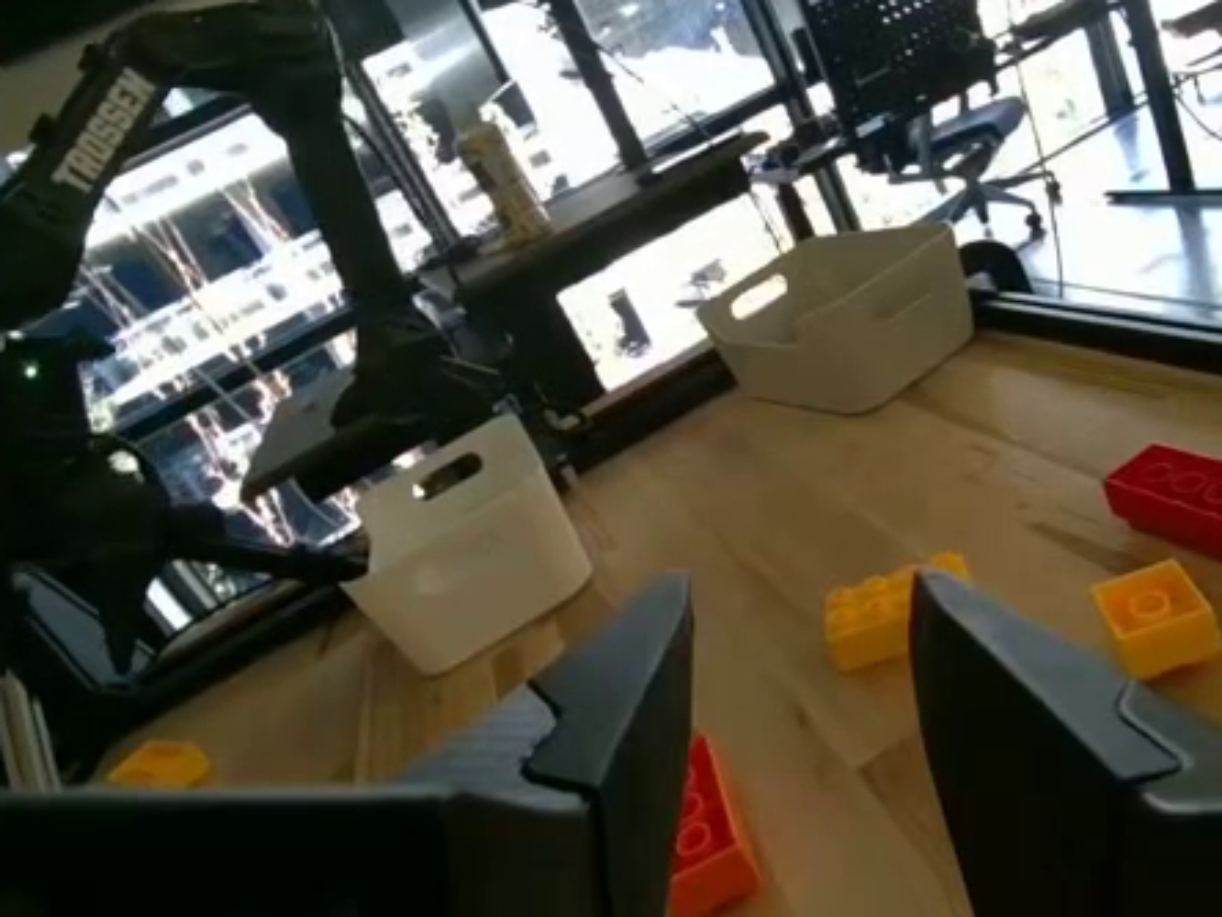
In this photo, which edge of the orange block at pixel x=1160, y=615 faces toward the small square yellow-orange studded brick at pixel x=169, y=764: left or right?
left

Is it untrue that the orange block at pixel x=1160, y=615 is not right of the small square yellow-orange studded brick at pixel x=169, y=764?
yes

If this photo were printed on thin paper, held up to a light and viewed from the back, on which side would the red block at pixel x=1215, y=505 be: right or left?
left

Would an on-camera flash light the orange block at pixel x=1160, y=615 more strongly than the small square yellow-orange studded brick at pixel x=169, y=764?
yes

